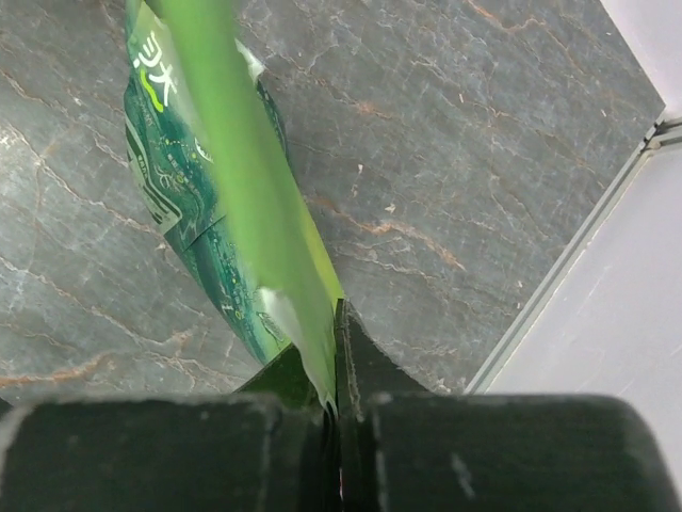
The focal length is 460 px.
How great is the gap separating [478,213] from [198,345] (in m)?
0.300

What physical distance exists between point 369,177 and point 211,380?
0.225m

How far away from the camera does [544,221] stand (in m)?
0.505

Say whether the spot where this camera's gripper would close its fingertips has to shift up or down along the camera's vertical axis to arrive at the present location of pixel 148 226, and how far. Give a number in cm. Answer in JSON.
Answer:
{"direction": "up", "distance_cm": 4.1}

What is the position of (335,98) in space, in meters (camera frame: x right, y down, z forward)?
(-0.005, -0.143, 0.417)

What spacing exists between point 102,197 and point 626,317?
1.622ft

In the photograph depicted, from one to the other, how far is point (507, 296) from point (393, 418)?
48.5 centimetres

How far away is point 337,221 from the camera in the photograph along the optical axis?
416 millimetres

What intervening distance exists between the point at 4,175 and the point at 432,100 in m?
0.368

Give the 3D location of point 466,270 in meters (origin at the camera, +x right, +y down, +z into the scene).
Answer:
(0.127, 0.015, 0.466)

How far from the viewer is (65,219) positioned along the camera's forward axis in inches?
13.27

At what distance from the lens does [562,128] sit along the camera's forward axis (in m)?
0.517

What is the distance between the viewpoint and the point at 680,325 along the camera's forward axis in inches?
16.15

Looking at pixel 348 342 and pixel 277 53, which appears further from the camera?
pixel 277 53

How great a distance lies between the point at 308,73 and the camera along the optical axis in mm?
408

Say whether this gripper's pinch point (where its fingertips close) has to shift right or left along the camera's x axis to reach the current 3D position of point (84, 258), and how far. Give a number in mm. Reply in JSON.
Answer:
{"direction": "left", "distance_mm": 189}

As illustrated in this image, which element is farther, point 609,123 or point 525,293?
point 609,123

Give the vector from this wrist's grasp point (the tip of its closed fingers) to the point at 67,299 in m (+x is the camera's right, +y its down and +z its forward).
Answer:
(-0.200, 0.014, 0.187)

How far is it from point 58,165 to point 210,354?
18.3 centimetres

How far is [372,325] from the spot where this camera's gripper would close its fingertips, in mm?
283

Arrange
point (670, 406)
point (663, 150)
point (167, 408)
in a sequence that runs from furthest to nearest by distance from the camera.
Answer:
1. point (663, 150)
2. point (670, 406)
3. point (167, 408)

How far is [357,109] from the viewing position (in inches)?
16.72

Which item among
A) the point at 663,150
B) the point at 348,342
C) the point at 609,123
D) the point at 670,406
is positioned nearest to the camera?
the point at 348,342

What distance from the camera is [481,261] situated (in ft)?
1.552

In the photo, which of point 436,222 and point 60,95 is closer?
point 60,95

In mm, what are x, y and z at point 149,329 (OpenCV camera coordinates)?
(-149, 57, 357)

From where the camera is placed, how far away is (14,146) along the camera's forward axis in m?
0.326
